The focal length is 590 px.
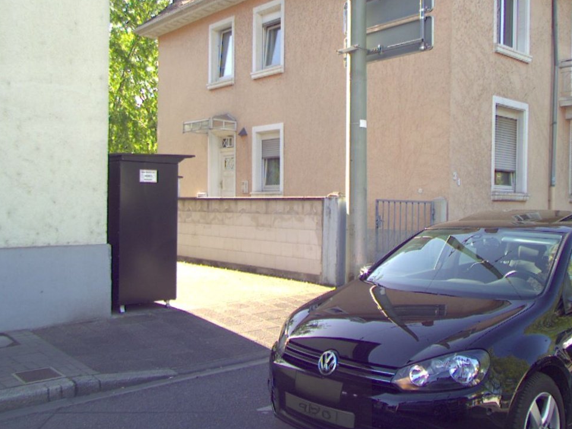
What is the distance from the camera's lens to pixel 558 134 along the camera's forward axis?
15371mm

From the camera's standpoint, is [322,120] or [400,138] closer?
[400,138]

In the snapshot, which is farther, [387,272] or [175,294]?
[175,294]

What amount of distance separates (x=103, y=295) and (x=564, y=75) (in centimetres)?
1365

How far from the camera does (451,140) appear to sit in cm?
1231

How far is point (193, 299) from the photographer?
831cm

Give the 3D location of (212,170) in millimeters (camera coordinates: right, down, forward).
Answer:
(-2328, -1331, 18477)

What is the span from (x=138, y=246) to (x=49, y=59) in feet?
7.92

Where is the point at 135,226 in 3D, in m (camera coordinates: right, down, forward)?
(-1.91, 0.15, 7.39)

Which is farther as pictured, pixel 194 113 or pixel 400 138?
pixel 194 113

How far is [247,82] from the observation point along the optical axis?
56.0 feet

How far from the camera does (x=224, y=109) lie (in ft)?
58.8

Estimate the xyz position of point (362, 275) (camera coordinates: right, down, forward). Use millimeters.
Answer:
(589, 459, 4628)

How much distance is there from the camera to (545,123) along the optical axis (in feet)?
49.5

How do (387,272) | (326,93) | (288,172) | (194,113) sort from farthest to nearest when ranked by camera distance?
(194,113) > (288,172) > (326,93) > (387,272)

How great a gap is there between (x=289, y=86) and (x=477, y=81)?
4.95 metres

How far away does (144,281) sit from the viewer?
7.53 metres

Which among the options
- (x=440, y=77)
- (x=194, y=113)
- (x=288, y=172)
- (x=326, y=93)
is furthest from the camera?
(x=194, y=113)

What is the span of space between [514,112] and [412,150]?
3.20m

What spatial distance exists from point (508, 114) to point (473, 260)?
9.86 meters

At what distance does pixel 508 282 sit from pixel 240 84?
1319cm

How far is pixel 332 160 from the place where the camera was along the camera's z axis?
14.7 metres

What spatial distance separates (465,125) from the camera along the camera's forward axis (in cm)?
1265
